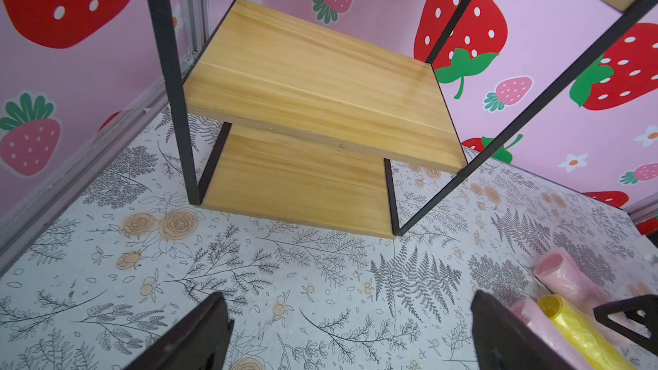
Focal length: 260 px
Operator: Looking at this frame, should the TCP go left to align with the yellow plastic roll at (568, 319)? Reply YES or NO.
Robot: NO
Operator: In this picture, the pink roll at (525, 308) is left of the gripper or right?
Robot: The answer is right.
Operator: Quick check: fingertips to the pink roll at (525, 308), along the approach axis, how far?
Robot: Roughly 0.172 m ahead of the tips.
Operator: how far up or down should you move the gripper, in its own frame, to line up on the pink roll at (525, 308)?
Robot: It's 0.260 m down.
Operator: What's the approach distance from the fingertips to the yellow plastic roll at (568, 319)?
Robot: That'd be 0.164 m.
